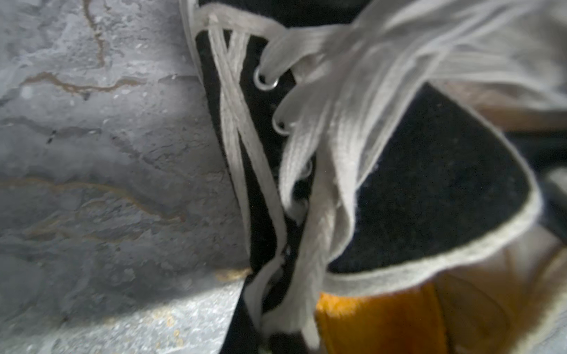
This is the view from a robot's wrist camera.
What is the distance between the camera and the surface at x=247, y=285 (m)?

It's roughly 0.09 m from the lens.

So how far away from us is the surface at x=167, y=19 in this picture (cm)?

Depth: 10 cm.

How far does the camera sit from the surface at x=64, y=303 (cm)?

That's 10 cm.

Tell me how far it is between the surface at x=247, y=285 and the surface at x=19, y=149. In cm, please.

11 cm or so.

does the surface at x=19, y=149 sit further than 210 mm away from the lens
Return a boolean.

false

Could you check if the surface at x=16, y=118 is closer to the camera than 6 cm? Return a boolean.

false

